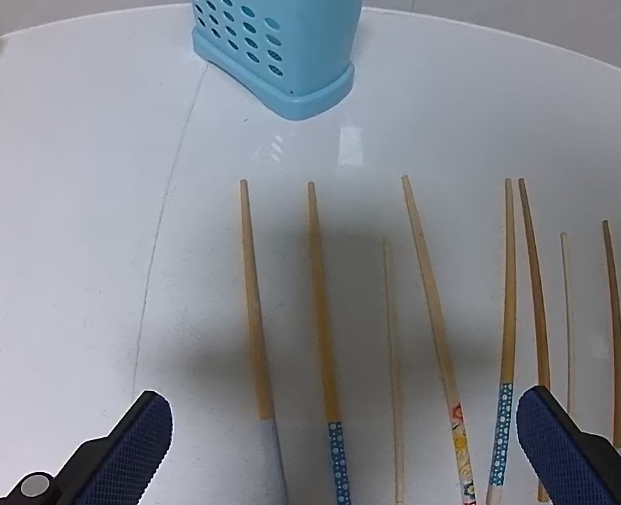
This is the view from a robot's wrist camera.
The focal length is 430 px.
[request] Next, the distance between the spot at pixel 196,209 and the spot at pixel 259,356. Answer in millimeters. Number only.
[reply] 113
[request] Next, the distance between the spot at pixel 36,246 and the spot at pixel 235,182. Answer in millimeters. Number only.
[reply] 162
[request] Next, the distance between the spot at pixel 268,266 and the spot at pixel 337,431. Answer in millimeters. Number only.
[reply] 112
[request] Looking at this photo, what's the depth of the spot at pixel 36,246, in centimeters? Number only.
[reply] 27.8
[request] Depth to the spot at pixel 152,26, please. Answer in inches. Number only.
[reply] 15.4
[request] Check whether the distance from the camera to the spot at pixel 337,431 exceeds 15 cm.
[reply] Yes.
